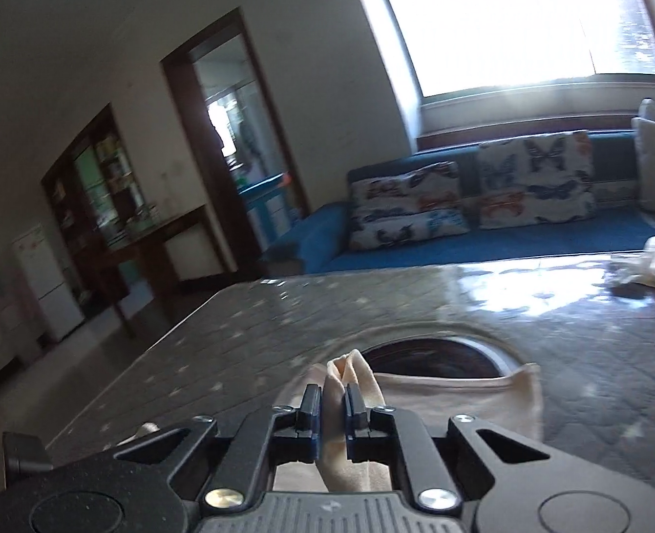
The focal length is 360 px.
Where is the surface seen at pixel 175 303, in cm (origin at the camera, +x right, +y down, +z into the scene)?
(-144.5, 32.6, 323.3)

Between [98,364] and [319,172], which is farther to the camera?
[98,364]

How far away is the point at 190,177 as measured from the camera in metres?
2.772

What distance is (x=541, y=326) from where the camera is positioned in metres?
0.402

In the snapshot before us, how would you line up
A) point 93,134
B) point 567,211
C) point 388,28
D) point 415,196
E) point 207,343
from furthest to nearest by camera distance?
point 93,134
point 388,28
point 415,196
point 567,211
point 207,343

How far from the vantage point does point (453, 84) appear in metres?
2.363

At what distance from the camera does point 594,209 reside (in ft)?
4.565

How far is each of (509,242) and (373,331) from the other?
1.220 meters

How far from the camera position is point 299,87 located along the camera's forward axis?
82.94 inches

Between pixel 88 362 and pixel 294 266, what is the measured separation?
2.451 m

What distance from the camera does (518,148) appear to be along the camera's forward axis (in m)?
1.544

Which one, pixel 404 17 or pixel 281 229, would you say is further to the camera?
pixel 281 229

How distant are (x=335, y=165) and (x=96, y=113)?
8.644ft

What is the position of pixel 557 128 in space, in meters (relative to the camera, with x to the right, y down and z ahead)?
(1.387, -0.885, 1.783)

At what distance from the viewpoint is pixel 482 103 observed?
2169 mm

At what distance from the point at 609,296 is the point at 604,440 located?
257 mm

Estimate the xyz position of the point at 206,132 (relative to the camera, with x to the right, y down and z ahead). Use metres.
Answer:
(-0.975, -1.103, 2.704)

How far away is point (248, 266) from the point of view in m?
3.043

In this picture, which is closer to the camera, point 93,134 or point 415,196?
point 415,196

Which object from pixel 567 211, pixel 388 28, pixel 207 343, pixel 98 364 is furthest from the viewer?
pixel 98 364

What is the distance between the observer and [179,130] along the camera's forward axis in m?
2.613

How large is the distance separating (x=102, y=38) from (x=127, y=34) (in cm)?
43.3

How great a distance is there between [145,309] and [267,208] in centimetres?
167.5
